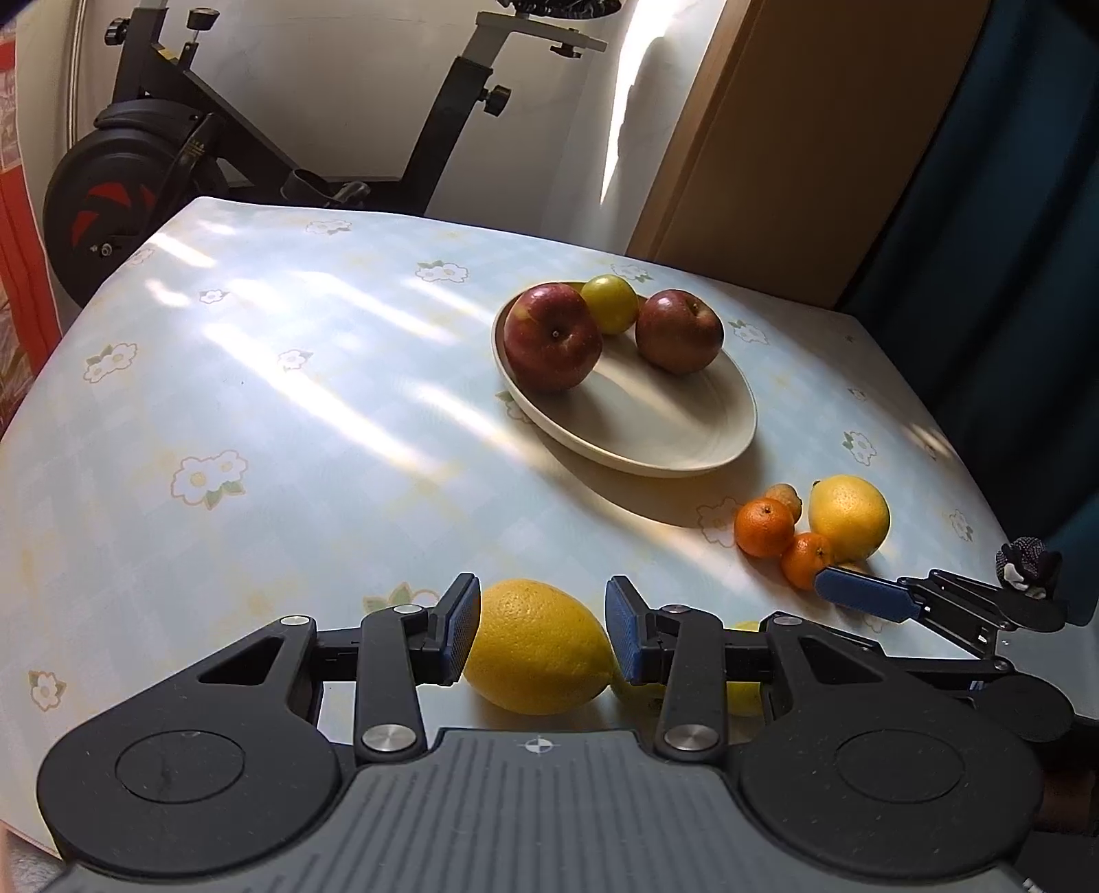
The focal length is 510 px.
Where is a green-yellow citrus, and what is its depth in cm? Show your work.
Pixel: (610, 303)
Edges: (598, 276), (628, 328)
Apparent size = sqrt((628 - 598)^2 + (328 - 276)^2) = 60 px
Actual size ≈ 4.5 cm
Distance from the camera = focal length * actual size / apparent size = 510 * 4.5 / 60 = 38.2 cm
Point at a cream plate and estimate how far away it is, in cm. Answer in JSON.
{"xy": [687, 447], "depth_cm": 33.4}
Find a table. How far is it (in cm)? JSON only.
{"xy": [275, 413], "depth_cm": 26.9}
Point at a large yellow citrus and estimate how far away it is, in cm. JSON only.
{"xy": [540, 650], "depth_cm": 17.5}
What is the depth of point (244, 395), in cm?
27.0
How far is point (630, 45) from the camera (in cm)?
61.8
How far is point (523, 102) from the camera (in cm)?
86.5
